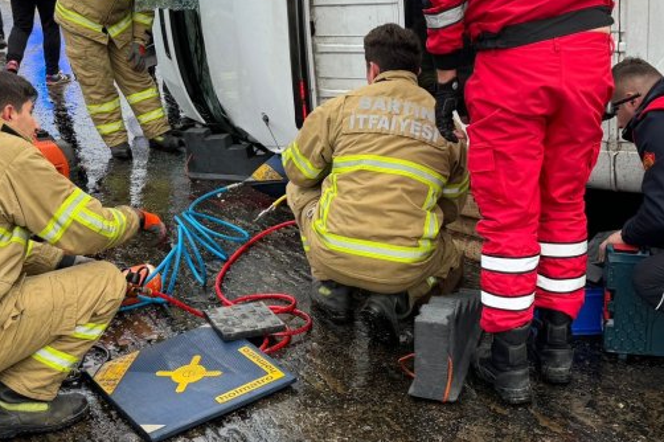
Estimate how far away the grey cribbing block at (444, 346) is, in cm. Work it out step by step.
Opposite edges: (450, 294), (441, 403)
True size ≈ 37.4 cm
Size in the image = √((450 − 441)² + (403 − 294)²) = 109 px
Focal length ≈ 910 px
Distance from the camera = focal length × true size / size in the image = 910 × 37.4 / 109 = 312.2 cm
